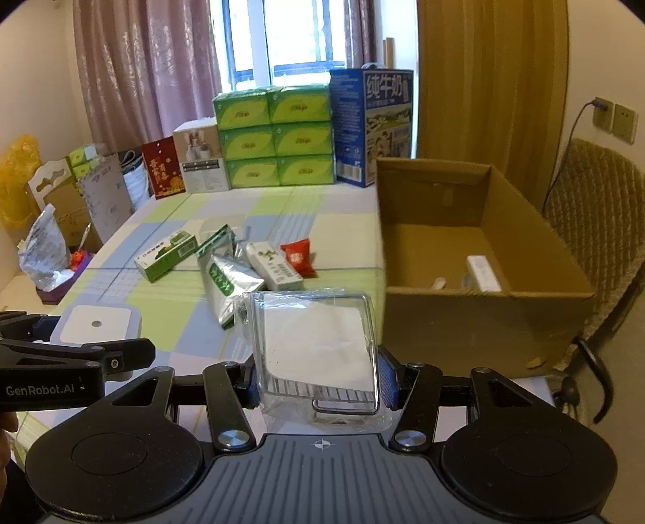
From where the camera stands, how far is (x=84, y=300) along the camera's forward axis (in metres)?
0.44

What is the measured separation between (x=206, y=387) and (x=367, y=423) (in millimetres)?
67

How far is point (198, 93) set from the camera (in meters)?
1.32

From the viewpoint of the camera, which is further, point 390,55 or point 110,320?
point 390,55

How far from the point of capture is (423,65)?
59.7 cm

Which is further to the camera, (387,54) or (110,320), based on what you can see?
(387,54)

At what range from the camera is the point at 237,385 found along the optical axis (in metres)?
0.09

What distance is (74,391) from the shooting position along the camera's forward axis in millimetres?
92

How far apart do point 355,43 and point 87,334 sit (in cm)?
156.4

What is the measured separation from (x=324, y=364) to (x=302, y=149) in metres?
0.62

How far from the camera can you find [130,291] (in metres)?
0.45

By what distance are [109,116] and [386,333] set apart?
2.13m

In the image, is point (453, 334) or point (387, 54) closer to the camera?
point (453, 334)

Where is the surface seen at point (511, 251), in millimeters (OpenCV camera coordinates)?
(287, -43, 391)

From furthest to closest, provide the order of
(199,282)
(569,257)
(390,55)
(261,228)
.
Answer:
1. (390,55)
2. (261,228)
3. (199,282)
4. (569,257)

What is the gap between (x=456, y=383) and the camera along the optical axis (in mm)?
85

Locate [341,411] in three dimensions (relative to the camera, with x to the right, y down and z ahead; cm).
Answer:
(0.8, 5.2, 11.2)

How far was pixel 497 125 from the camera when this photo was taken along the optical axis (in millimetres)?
674

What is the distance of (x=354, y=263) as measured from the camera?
0.47m

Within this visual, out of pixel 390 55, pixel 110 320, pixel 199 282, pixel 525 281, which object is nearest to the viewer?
pixel 110 320

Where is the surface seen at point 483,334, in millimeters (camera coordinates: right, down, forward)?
(144, 48, 238)

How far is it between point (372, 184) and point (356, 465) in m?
0.70

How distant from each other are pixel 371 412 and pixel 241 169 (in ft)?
2.29
